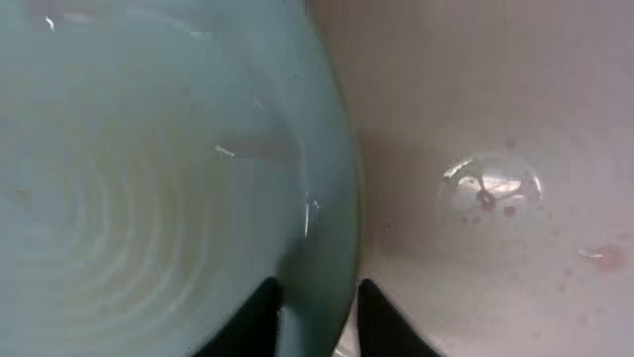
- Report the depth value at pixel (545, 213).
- 10.1 centimeters.
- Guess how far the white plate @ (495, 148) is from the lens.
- 9.9 centimeters.
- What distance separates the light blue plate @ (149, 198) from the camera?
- 11.0 centimeters.
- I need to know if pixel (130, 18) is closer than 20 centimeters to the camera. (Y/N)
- Y.
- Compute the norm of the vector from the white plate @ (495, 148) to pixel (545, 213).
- 2.7 centimeters.
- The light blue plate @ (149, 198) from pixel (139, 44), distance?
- 5.0 centimeters.
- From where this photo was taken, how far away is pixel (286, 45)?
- 9.7 centimeters.
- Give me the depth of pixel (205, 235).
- 10.9 centimeters.
